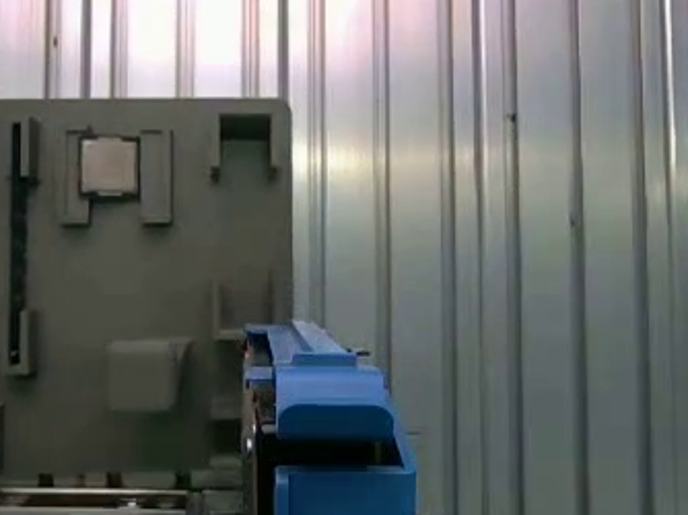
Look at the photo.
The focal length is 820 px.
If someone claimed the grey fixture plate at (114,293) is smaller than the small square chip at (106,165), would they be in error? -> Yes
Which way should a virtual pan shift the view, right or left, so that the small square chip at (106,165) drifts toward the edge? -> Right
